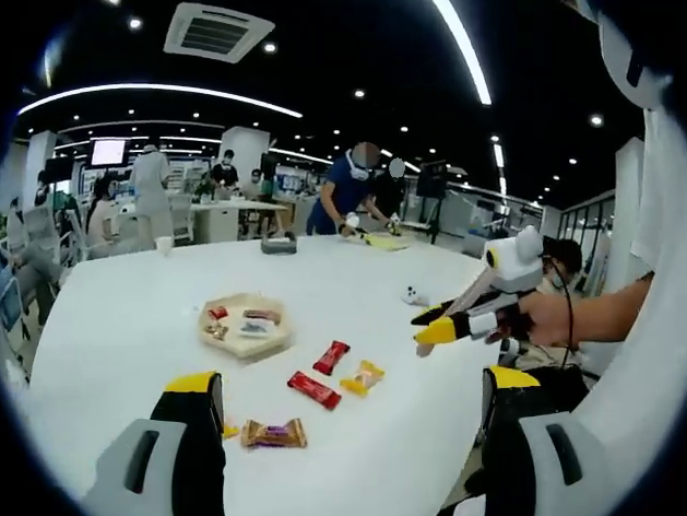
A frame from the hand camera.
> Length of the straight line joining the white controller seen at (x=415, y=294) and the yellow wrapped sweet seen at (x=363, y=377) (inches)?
16.2 inches
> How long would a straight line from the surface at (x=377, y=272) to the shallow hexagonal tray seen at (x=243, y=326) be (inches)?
25.1 inches
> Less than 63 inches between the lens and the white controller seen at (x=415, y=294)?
yes
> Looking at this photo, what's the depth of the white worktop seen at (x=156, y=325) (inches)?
14.3 inches
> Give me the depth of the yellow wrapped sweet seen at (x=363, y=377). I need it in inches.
13.5 inches
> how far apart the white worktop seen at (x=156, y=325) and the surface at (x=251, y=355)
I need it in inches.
9.5 inches
